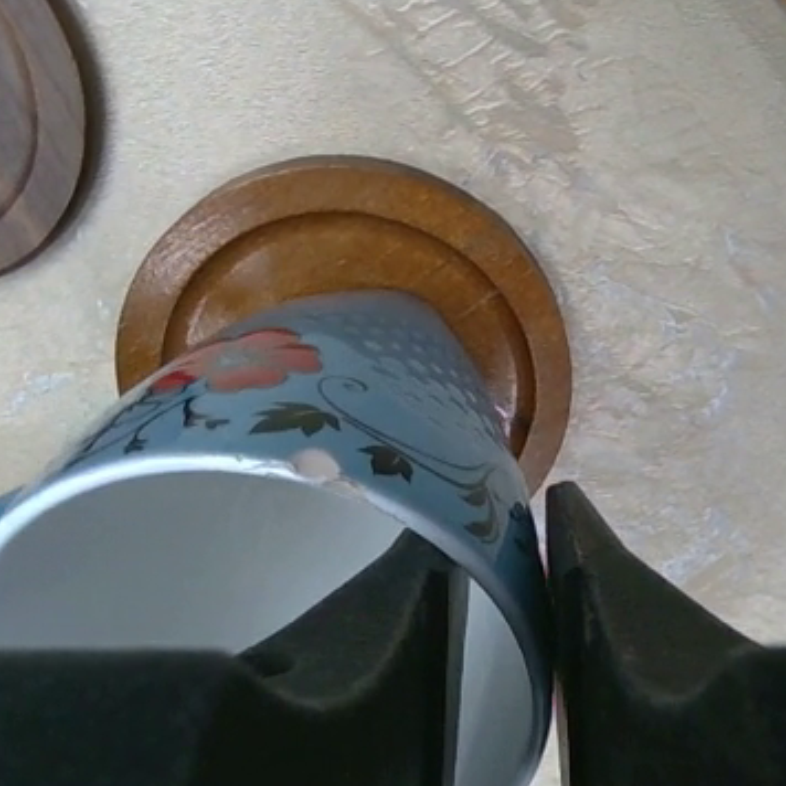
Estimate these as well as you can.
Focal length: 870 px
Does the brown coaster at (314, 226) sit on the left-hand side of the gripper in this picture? yes
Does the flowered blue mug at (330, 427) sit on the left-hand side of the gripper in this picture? yes
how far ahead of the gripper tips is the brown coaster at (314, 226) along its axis 2.8 in from the fingertips.
